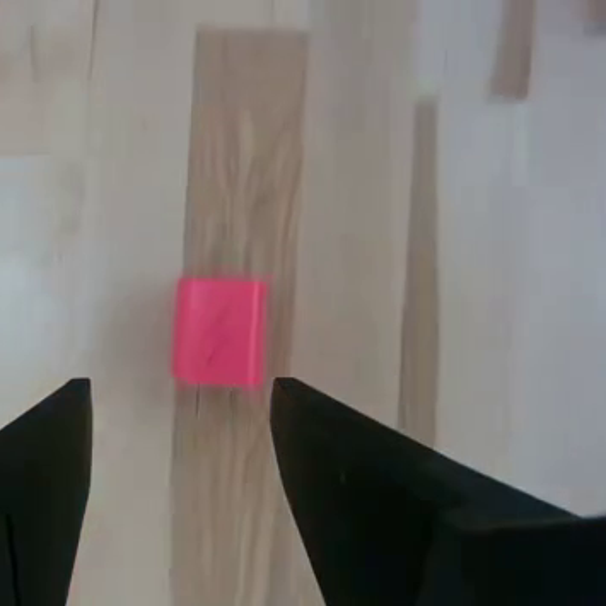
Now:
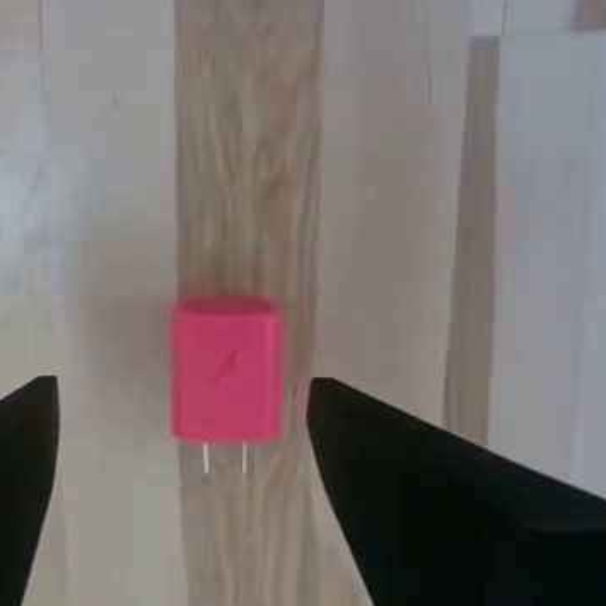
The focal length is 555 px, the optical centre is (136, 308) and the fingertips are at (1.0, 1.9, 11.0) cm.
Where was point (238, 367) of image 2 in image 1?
[228, 322]
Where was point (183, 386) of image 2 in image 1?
[182, 336]
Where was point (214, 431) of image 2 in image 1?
[205, 373]
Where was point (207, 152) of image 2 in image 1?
[212, 166]
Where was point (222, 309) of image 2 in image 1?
[218, 282]
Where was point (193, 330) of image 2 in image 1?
[193, 294]
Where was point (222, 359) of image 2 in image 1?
[216, 314]
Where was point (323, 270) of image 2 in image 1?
[301, 267]
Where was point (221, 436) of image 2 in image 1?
[211, 378]
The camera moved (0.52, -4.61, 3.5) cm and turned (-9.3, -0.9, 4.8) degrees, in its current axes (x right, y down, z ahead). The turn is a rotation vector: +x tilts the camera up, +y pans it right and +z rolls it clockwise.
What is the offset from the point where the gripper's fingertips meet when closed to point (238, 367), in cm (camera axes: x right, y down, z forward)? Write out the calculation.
Same point in image 1: (228, 322)
Lens distortion: small
Without the rotation = (228, 322) rotated by (9.3, 0.9, -4.8) degrees = (235, 223)
Shift in y = 223 − 367 = -144 px
Pixels from centre = 223 − 308 = -85 px
Depth = (focal length × move down − pixels from centre × move ahead) / shift = (555 × (-4.61) − (-85) × 3.5) / (-144) = (-2558.55 − (-297.5)) / (-144) = -2261.05 / (-144) = 15.7 cm
Right of the camera = (x − centre x) × depth / focal length = (238 − 136) × 15.7 / 555 = 2.9 cm
Down from the camera = (y − centre y) × depth / focal length = (367 − 308) × 15.7 / 555 = 1.7 cm
From the fingertips = (right, down, depth) − fingertips = (2.9, 1.7, 15.7) − (1.0, 1.9, 11.0) = (1.9, -0.2, 4.7) cm
Between the fingers? no
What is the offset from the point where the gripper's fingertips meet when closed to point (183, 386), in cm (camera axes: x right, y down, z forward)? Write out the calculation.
Same point in image 1: (182, 336)
Lens distortion: small
Without the rotation = (182, 336) rotated by (9.3, 0.9, -4.8) degrees = (189, 241)
Shift in y = 241 − 386 = -145 px
Pixels from centre = 241 − 308 = -67 px
Depth = (focal length × move down − pixels from centre × move ahead) / shift = (555 × (-4.61) − (-67) × 3.5) / (-145) = (-2558.55 − (-234.5)) / (-145) = -2324.05 / (-145) = 16.0 cm
Right of the camera = (x − centre x) × depth / focal length = (183 − 136) × 16.0 / 555 = 1.4 cm
Down from the camera = (y − centre y) × depth / focal length = (386 − 308) × 16.0 / 555 = 2.2 cm
From the fingertips = (right, down, depth) − fingertips = (1.4, 2.2, 16.0) − (1.0, 1.9, 11.0) = (0.4, 0.3, 5.0) cm
Between the fingers? no
